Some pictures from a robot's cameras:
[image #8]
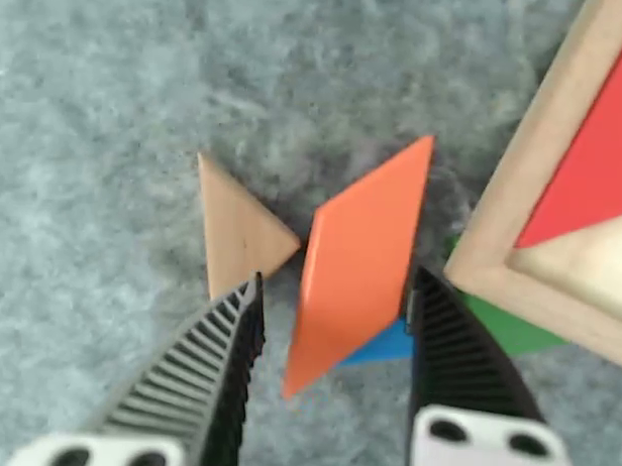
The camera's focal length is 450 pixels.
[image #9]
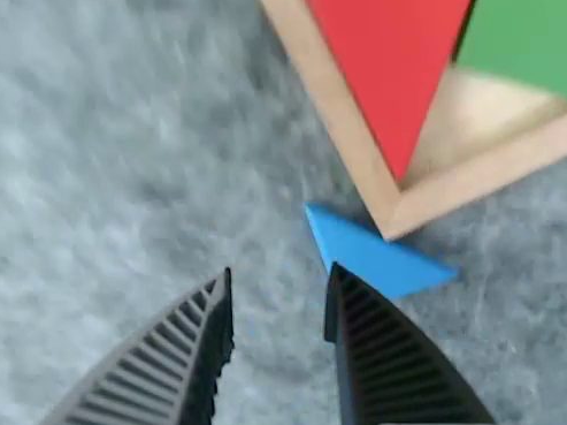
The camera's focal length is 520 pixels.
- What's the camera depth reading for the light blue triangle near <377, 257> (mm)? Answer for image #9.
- 148 millimetres
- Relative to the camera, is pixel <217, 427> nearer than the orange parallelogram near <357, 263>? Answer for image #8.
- yes
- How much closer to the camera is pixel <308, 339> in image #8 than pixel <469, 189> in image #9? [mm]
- 21 millimetres
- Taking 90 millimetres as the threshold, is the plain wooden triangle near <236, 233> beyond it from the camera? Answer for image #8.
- yes
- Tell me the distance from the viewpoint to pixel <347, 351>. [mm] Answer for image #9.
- 97 millimetres
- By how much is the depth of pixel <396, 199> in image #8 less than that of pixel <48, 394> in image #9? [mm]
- 59 millimetres
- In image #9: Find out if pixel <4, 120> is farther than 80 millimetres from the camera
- yes
